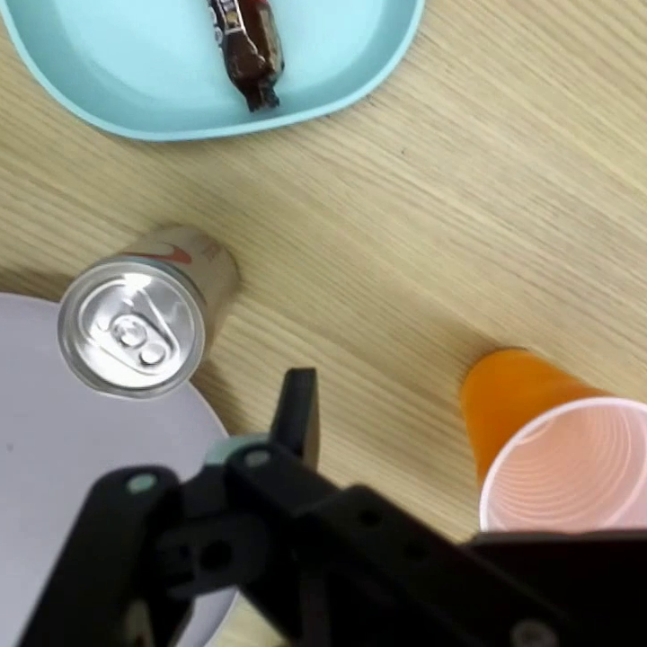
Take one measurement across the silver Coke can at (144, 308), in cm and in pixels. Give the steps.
Actual span ≈ 5.3 cm
Edge pixels: (79, 276), (211, 341)
Span in pixels = √((211 − 79)² + (341 − 276)²) = 147 px
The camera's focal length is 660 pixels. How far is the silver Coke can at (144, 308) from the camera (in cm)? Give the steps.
Depth = focal length × actual span ÷ span in pixels = 660 × 5.3 ÷ 147 = 23.8 cm
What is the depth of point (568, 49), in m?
0.333
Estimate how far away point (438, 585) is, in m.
0.076
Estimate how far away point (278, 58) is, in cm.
30.3
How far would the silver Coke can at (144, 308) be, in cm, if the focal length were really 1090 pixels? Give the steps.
Depth = focal length × actual span ÷ span in pixels = 1090 × 5.3 ÷ 147 = 39.3 cm
